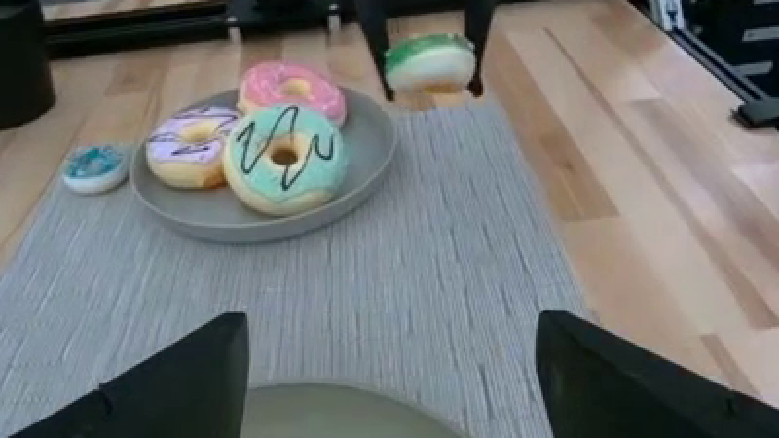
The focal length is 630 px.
[request] How much reach is still needed along the approach axis to get level with the pink-iced donut located at (281, 82)?
[reply] 39 centimetres.
[request] Quick one: lateral offset from the jaws to the lilac donut located at (185, 146)?
[reply] Left by 12 centimetres.
[request] Operator question: is the pink-iced donut located at (281, 82) on the right of the gripper?
[reply] No.
[request] Along the approach direction, how far must the gripper still advance to reach the lilac donut located at (185, 146)?
[reply] 35 centimetres.
